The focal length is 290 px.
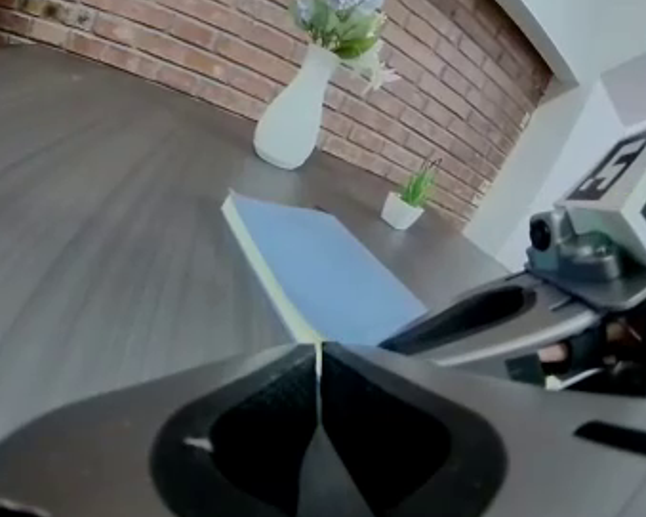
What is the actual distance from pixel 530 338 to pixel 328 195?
0.387m

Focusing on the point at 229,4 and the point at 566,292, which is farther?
the point at 229,4

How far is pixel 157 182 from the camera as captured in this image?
0.235m

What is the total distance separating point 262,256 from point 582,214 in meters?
0.203

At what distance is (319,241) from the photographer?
283 mm

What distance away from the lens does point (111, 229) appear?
0.164m

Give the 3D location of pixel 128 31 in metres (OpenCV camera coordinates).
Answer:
(-0.458, -0.510, 0.455)

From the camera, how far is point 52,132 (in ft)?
0.652

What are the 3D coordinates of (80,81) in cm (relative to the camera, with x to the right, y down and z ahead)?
(-41.4, -28.4, 33.5)

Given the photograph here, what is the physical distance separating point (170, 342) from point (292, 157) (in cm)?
37.7

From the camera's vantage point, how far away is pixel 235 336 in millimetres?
158

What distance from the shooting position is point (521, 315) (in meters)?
0.117

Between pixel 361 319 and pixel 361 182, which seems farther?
pixel 361 182

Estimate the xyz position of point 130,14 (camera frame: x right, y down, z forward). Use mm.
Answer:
(-449, -543, 432)

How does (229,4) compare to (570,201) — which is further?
(229,4)

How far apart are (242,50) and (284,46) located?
10.5cm

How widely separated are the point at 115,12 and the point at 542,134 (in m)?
1.385

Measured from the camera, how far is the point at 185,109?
479mm

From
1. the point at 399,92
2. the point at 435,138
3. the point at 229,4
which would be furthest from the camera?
the point at 435,138

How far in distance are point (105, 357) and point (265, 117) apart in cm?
40.9

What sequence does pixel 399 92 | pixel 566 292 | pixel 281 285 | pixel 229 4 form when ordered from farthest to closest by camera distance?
1. pixel 399 92
2. pixel 229 4
3. pixel 281 285
4. pixel 566 292

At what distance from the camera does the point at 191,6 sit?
1.526 feet

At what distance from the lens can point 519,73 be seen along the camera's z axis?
0.773m
